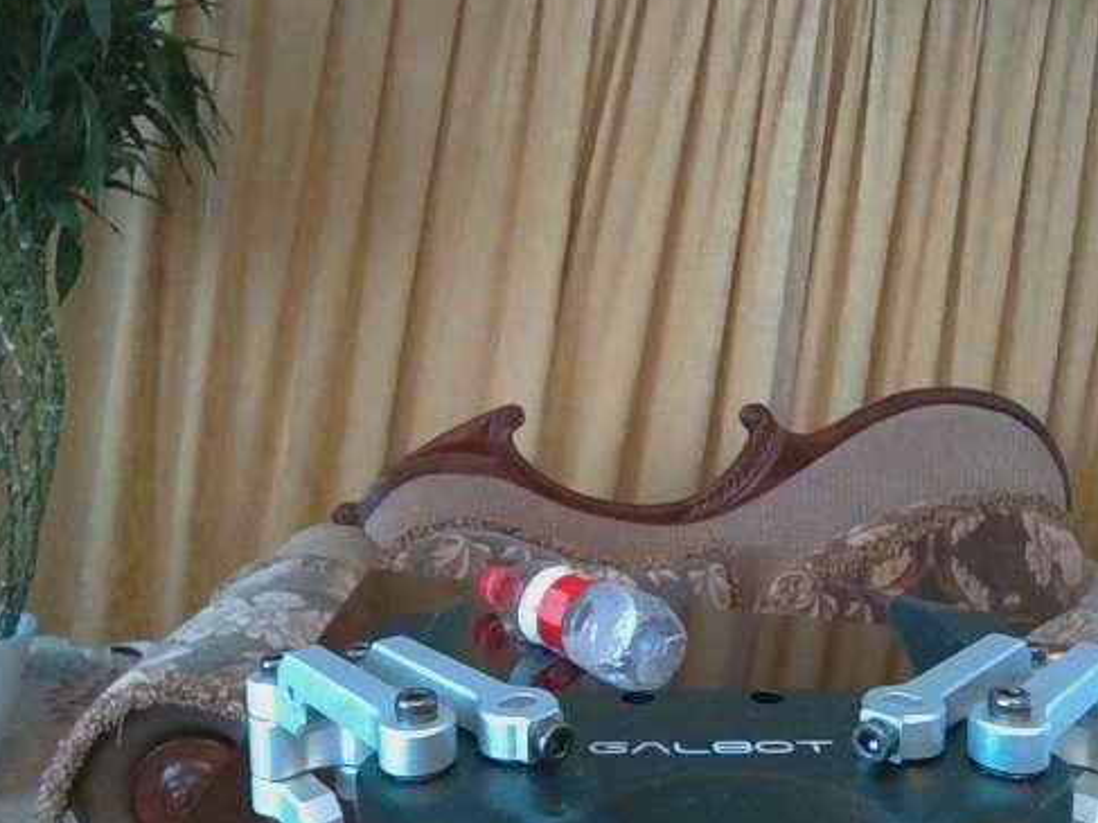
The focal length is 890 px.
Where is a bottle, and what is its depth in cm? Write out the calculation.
Location: (612, 627)
Edges: (563, 655), (600, 581)
Span in pixels = sqrt((600 - 563)**2 + (655 - 581)**2) = 83 px
Actual span ~ 5.7 cm
Distance = focal length * actual span / span in pixels = 890 * 5.7 / 83 = 61.1 cm
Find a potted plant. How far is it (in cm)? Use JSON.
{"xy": [59, 82], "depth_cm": 161.9}
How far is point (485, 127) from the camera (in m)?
2.43
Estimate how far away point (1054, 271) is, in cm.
268.2
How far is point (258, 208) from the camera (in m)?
2.35
